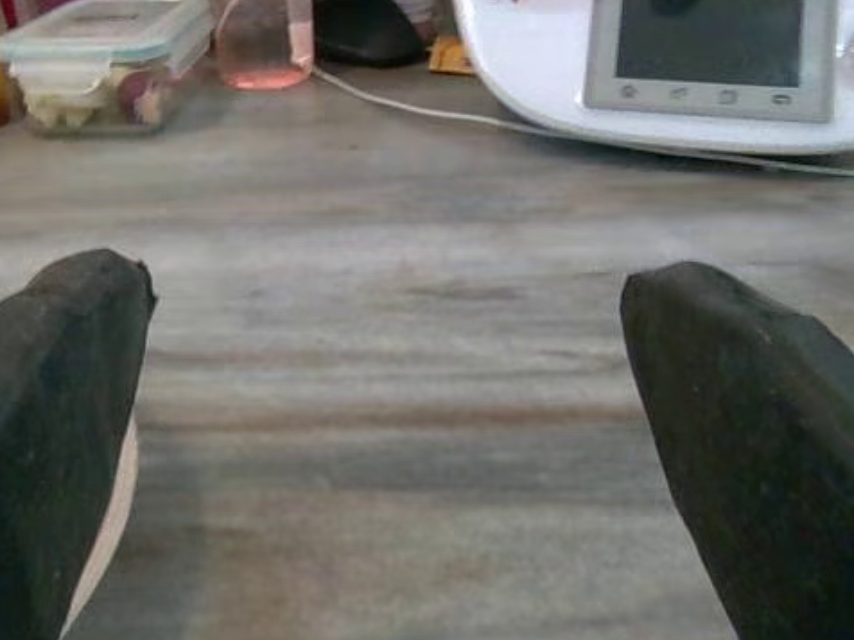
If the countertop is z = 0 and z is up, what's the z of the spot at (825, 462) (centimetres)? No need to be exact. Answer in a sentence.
Relative to the countertop, the height of the spot at (825, 462) is 12 cm.

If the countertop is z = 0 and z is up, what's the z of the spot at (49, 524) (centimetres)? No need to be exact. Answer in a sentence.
Relative to the countertop, the height of the spot at (49, 524) is 11 cm.

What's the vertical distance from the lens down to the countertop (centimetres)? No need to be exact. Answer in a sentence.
The lens's height over the countertop is 17 cm.

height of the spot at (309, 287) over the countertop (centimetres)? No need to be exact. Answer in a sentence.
Relative to the countertop, the height of the spot at (309, 287) is 0 cm.

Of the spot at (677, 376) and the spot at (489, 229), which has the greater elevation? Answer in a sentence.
The one that's higher is the spot at (677, 376).

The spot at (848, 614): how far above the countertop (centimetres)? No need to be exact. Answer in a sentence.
The spot at (848, 614) is 11 cm above the countertop.

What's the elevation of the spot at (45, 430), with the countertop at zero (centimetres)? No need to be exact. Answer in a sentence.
The spot at (45, 430) is 12 cm above the countertop.

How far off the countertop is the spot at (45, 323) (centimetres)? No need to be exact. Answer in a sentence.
Relative to the countertop, the height of the spot at (45, 323) is 13 cm.

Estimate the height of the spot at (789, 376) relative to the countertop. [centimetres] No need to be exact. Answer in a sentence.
The spot at (789, 376) is 12 cm above the countertop.

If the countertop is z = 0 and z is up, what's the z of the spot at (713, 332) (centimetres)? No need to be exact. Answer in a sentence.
Relative to the countertop, the height of the spot at (713, 332) is 12 cm.

